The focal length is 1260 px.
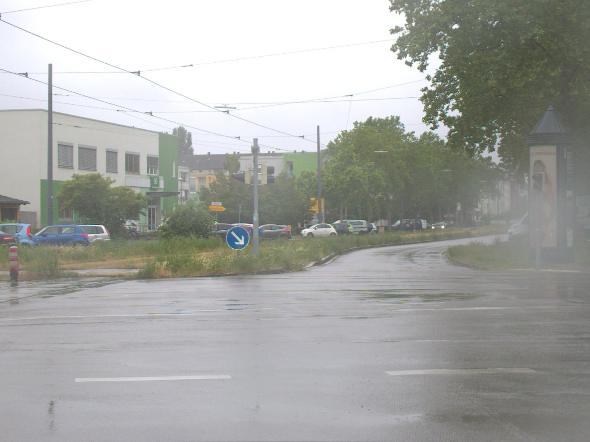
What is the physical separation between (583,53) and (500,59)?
2.93 meters

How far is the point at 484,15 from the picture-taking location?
46.6 m

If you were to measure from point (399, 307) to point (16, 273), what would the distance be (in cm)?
1506

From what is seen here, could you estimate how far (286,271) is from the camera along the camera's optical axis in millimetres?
32376

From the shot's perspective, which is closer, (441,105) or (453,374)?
(453,374)

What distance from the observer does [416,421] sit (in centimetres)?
952

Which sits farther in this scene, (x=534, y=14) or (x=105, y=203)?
(x=105, y=203)

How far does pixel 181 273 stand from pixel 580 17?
21356 mm

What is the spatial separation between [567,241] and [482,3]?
988 cm

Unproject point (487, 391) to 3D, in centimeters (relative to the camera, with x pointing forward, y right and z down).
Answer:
(1107, 168, 148)

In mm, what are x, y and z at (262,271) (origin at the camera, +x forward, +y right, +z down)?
(31633, -816, 1264)

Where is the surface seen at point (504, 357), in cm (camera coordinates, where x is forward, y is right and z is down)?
(1357, 224, 145)

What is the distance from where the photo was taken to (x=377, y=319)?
18.0 metres

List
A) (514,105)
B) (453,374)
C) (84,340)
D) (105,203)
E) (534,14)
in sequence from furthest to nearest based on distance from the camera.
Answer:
1. (105,203)
2. (514,105)
3. (534,14)
4. (84,340)
5. (453,374)

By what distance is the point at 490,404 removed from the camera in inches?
409

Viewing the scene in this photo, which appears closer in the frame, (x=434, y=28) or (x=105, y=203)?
(x=434, y=28)

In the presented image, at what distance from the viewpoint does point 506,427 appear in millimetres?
9179

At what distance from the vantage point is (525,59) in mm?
46187

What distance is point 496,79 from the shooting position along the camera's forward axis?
46.1 meters

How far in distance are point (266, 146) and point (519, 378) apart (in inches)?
960

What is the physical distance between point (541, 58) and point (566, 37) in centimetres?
117

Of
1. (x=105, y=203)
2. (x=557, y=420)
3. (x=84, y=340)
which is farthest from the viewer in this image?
(x=105, y=203)

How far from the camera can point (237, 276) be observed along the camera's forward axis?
101ft
